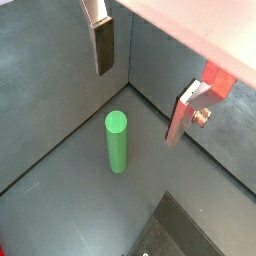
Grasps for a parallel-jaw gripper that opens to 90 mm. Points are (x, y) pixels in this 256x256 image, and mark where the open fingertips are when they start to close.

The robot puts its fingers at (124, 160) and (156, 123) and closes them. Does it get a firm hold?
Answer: No

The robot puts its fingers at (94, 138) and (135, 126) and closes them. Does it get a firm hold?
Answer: Yes

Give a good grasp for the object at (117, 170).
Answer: [[100, 139], [133, 136]]

